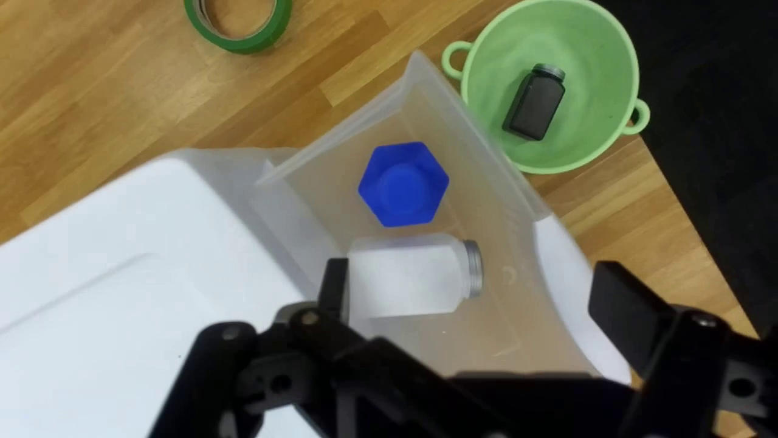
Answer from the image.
### Which half of the photo should I crop off to keep the part of the lime-green bowl near [595, 98], left or right?
left

### Rotate the picture 90 degrees clockwise. Does the grey-capped white seasoning bottle near [405, 277] end up below or above the black bottle near [537, 104]?
above

### With y growing downward, would a filter keeping objects whose y is smaller than the y of the black bottle near [537, 104] keep the grey-capped white seasoning bottle near [405, 277]?
no

